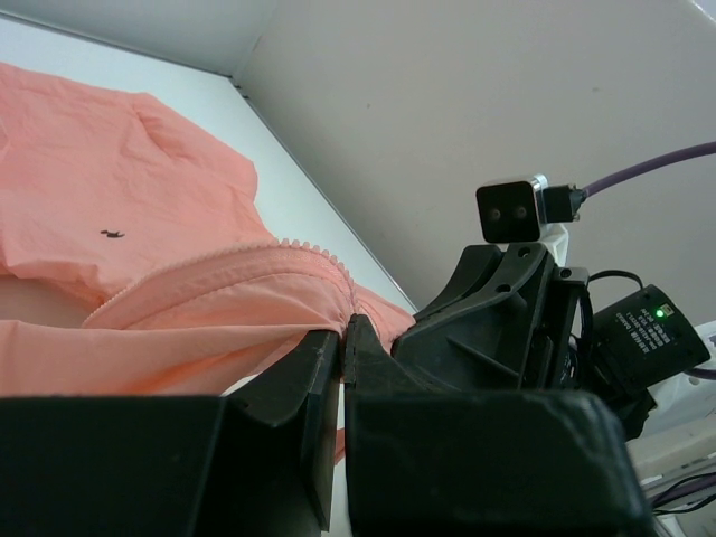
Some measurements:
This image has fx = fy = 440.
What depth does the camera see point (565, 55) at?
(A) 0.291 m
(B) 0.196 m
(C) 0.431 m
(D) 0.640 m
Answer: D
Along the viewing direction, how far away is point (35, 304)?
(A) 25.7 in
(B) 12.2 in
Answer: B
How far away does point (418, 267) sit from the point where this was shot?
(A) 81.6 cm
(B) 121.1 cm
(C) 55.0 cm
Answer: A
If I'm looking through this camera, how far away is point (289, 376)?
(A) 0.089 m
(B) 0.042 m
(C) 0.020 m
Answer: A
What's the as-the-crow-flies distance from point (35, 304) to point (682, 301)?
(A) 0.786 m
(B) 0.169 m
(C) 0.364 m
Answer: A
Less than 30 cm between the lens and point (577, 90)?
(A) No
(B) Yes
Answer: A
